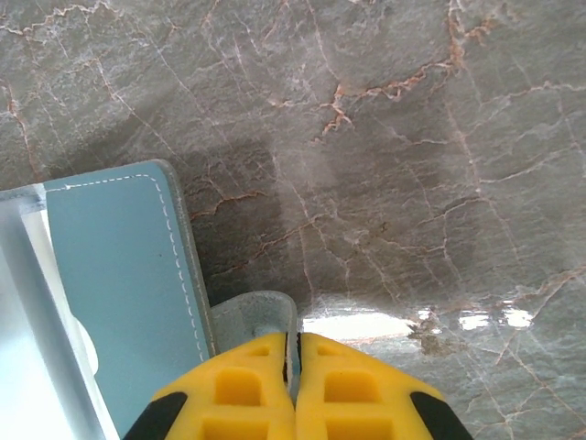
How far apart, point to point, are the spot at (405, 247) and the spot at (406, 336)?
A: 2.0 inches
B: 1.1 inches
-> B
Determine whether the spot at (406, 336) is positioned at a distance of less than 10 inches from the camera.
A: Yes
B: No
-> A
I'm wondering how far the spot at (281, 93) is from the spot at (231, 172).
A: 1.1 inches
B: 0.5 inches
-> A
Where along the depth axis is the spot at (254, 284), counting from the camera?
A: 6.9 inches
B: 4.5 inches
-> B
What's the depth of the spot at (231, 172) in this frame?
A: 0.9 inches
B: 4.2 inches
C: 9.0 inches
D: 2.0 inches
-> B
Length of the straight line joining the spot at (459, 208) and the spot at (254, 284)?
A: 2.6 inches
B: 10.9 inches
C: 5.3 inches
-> A
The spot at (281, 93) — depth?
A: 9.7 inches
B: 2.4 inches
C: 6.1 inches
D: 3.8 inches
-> D
